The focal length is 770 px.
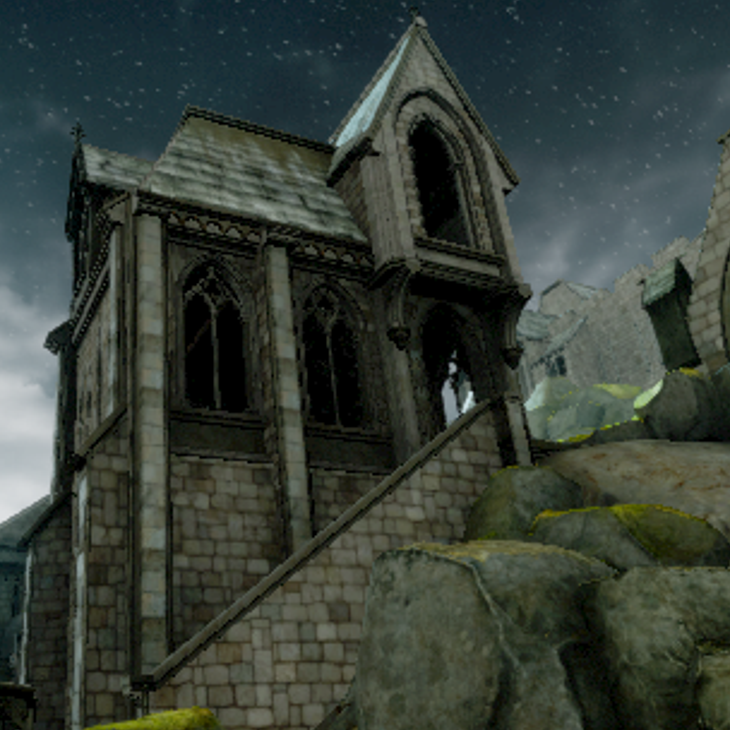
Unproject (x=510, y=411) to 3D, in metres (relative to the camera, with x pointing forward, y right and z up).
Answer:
(17.48, 3.02, -1.07)

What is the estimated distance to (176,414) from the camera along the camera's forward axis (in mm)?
16410

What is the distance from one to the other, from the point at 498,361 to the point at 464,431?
18.7ft

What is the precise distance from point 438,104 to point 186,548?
16286 millimetres

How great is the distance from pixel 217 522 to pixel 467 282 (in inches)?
408

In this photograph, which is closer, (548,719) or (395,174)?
(548,719)

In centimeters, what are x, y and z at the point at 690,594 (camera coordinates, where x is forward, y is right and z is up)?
(639, 248, -182)

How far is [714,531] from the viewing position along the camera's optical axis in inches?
510

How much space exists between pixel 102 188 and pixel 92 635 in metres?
14.4

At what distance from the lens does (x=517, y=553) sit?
743cm

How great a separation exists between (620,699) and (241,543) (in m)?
10.5

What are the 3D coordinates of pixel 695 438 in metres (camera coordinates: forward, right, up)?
(17.66, 6.85, -1.63)

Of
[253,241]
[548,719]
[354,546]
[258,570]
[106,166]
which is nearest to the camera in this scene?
[548,719]

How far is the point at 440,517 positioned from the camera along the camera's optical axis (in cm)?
1576

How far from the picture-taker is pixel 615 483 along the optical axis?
15.6 meters

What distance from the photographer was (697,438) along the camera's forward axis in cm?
1764

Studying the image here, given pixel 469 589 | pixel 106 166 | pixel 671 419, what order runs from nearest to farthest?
1. pixel 469 589
2. pixel 671 419
3. pixel 106 166

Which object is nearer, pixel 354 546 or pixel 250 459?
pixel 354 546

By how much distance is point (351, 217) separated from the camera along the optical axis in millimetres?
22859

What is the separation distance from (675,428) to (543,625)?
12.2m

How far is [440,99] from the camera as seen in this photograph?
978 inches

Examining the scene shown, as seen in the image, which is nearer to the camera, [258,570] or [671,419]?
[258,570]

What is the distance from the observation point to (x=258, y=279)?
19.2m
